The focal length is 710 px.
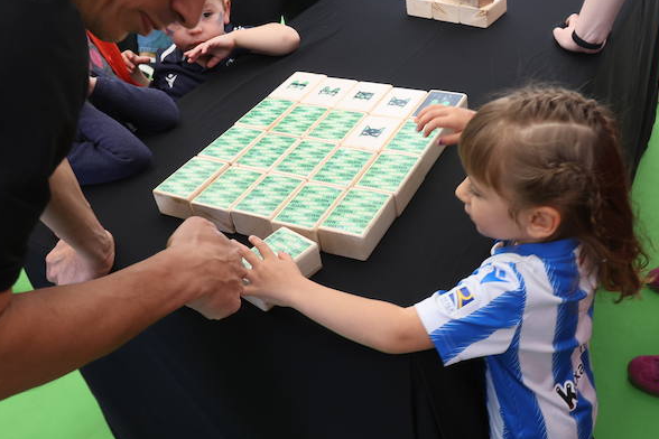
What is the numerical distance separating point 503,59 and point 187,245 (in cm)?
97

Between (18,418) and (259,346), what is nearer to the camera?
(259,346)

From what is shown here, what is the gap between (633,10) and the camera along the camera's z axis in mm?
1885

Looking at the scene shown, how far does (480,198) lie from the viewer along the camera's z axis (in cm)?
106

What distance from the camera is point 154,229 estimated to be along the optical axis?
131 cm

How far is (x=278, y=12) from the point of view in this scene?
2308mm

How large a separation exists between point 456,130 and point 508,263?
1.44ft

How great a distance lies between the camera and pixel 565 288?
103 cm

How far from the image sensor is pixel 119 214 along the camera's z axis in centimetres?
136

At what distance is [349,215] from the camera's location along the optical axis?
1.17 m

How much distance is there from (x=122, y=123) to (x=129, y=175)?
0.53ft

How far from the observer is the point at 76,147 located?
4.64 ft

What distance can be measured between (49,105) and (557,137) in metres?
0.66

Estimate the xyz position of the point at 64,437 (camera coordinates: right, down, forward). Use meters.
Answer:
(-0.70, 0.59, 2.17)

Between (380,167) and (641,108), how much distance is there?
1.51 metres

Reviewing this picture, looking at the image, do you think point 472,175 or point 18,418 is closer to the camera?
point 472,175

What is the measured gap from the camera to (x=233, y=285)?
1061 millimetres

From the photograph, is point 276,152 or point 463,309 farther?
point 276,152

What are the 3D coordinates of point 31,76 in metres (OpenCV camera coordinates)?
(-0.24, -0.12, 0.64)

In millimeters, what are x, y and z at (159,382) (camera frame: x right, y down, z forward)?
(-310, 309, 1471)

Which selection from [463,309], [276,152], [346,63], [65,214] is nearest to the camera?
[463,309]

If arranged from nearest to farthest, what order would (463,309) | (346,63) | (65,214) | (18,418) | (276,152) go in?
(463,309)
(65,214)
(276,152)
(346,63)
(18,418)

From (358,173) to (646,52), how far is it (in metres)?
1.54
